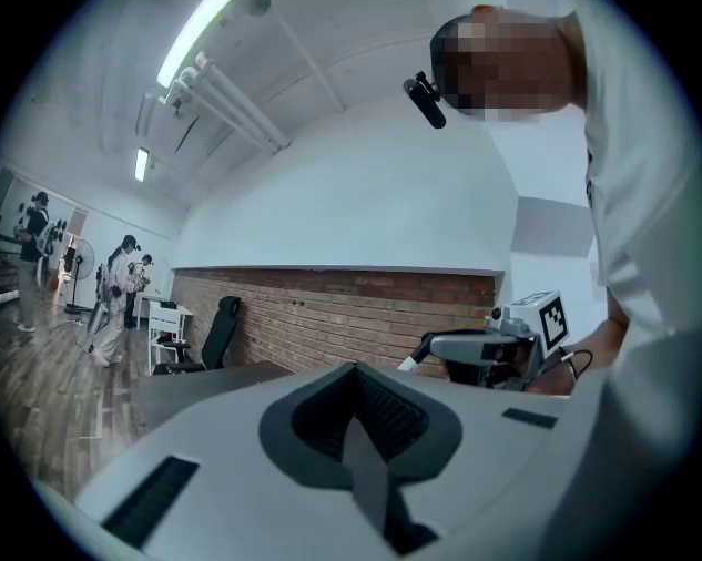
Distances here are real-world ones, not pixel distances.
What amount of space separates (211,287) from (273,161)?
5.404ft

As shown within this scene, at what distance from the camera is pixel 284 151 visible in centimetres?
144.4

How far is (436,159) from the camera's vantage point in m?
0.749

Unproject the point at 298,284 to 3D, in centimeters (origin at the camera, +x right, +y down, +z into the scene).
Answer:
(-35.3, 2.7, 110.5)

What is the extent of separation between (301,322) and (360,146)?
4.180 feet

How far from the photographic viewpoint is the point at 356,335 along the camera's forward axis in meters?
0.876

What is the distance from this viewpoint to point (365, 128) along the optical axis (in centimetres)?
103.4

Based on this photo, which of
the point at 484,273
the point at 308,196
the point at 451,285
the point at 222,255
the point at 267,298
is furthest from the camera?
the point at 222,255

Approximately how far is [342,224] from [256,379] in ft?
3.217

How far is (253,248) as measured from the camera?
47.83 inches

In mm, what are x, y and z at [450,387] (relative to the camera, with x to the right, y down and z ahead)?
(48, 52, 65)

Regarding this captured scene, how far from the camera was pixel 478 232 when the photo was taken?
60.3cm

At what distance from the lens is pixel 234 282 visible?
1.470 metres

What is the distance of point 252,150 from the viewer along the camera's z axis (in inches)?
69.99

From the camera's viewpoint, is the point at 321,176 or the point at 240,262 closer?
the point at 321,176

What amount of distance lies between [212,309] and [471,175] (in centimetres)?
256.1

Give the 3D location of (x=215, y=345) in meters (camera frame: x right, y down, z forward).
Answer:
(-1.109, 0.534, 1.108)

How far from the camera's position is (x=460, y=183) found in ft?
2.204

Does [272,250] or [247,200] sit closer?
[272,250]

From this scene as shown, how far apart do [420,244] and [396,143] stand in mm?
747

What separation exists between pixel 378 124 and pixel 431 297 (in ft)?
4.279

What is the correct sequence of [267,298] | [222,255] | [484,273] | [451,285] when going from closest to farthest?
1. [484,273]
2. [451,285]
3. [267,298]
4. [222,255]

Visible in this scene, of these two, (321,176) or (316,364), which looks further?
(321,176)
